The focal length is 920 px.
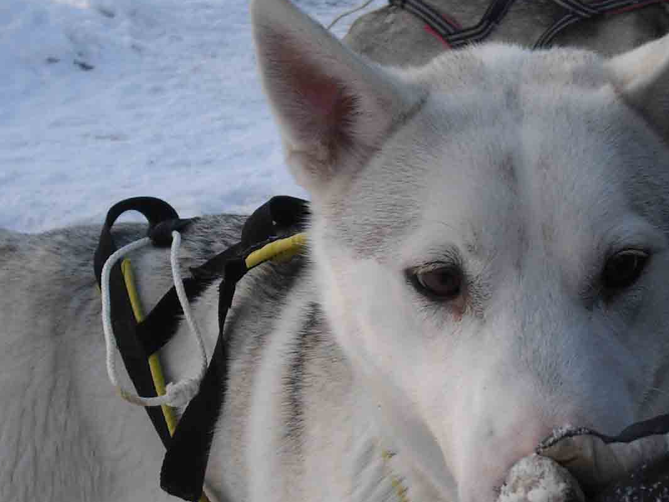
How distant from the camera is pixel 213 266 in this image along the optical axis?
210 cm

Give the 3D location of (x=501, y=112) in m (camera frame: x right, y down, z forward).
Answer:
(0.27, -0.22, 1.51)

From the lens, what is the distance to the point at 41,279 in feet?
7.36

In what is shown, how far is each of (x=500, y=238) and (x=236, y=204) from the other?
15.0 feet

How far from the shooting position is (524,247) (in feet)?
4.34

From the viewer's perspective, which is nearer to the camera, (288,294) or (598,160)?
(598,160)

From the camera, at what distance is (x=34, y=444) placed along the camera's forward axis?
80.4 inches

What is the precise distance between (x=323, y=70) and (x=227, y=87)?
701 centimetres

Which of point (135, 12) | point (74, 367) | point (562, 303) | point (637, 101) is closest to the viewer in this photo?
point (562, 303)

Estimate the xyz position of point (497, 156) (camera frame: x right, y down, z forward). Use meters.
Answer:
(0.25, -0.14, 1.41)

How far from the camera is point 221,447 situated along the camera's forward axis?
2.04 metres

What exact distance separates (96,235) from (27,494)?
2.42ft

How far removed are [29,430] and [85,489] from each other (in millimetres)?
191

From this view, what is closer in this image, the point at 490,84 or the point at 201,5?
the point at 490,84

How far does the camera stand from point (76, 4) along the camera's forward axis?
9.51m

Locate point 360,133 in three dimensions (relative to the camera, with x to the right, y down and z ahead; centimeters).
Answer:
(5, -21, 164)

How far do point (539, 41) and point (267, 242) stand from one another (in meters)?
2.76

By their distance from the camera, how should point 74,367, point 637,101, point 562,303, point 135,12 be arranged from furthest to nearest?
1. point 135,12
2. point 74,367
3. point 637,101
4. point 562,303

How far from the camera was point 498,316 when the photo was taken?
1.30 meters

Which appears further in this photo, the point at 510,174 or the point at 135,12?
the point at 135,12

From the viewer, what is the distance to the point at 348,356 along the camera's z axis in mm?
1635

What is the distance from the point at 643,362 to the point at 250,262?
0.95 meters

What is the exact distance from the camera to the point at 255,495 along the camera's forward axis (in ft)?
6.31
